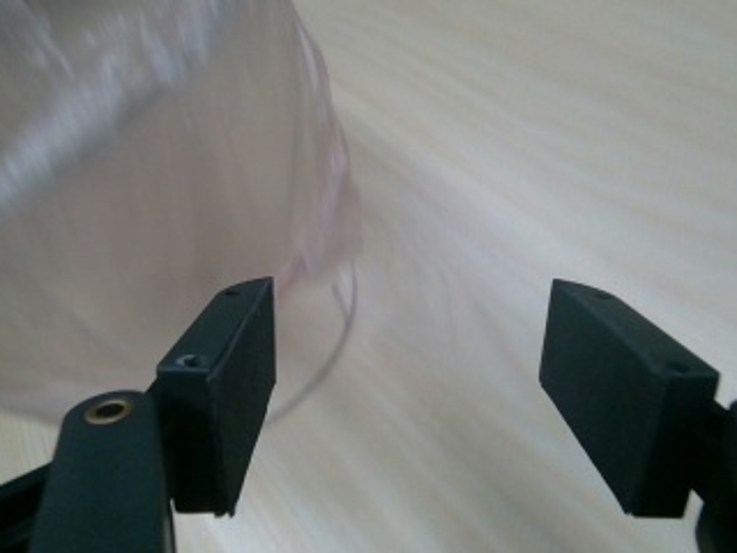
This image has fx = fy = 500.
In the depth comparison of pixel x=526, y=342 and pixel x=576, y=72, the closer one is pixel x=526, y=342.
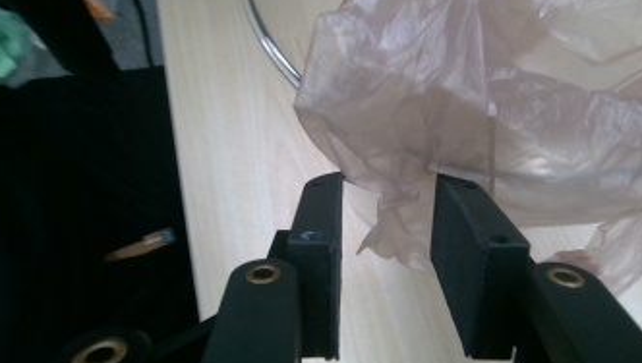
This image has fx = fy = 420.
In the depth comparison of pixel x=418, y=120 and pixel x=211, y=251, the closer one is pixel x=418, y=120.
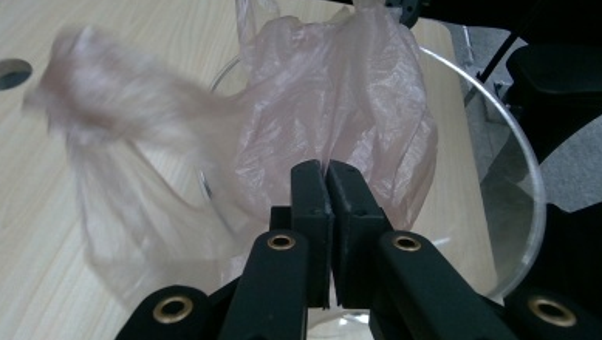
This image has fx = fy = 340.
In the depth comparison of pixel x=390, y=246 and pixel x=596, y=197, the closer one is pixel x=390, y=246.
